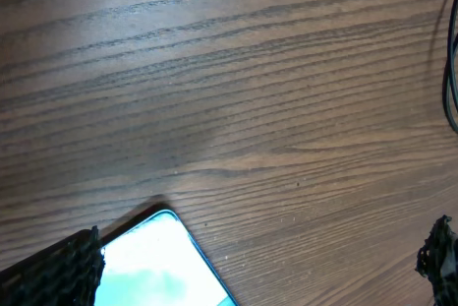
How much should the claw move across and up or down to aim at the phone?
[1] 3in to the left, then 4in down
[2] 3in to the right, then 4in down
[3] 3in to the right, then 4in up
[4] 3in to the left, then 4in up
1
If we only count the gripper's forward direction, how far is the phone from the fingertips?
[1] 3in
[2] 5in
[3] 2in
1
